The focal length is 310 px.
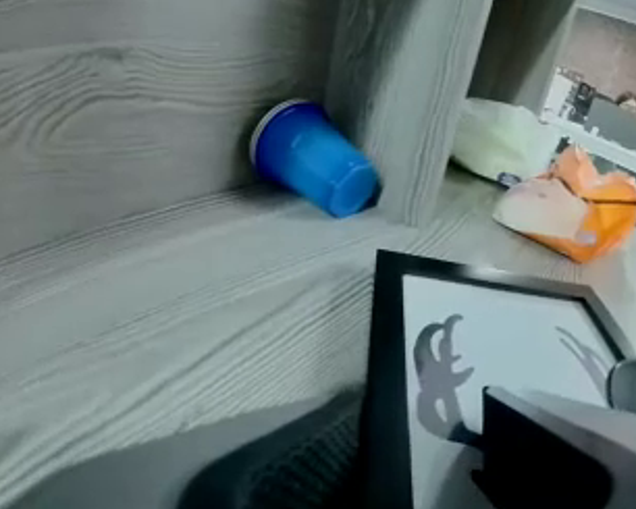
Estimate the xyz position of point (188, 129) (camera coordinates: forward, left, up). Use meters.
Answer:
(0.213, 0.093, 0.084)

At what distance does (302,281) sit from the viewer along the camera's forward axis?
0.176 m

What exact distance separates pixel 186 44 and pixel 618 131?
2.424 m

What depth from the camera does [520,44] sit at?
301 millimetres

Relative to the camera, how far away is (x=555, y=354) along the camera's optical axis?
12.1cm

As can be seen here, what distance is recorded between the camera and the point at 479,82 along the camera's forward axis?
1.197 ft

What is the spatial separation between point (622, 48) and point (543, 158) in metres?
5.138

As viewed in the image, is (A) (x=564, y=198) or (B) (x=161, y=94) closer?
(B) (x=161, y=94)

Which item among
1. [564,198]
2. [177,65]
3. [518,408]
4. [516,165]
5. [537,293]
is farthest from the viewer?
[516,165]

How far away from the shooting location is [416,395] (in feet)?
0.356

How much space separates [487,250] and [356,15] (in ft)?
0.708

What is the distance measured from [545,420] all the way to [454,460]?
1.56 inches

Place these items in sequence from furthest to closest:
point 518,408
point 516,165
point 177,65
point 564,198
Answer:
point 516,165, point 564,198, point 177,65, point 518,408

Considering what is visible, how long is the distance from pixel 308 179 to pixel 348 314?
0.107 metres

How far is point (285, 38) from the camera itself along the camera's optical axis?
217 mm

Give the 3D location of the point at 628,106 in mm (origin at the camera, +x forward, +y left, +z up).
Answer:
(1525, -2369, 1210)

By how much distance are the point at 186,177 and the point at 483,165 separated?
0.311m

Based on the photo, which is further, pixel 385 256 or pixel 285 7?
pixel 285 7

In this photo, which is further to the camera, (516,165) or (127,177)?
(516,165)

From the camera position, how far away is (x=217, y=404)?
11.6 cm

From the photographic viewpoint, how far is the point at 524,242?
23.3cm

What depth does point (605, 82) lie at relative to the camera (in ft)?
9.164

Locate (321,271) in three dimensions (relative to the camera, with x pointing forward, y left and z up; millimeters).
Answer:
(184, -2, -10)
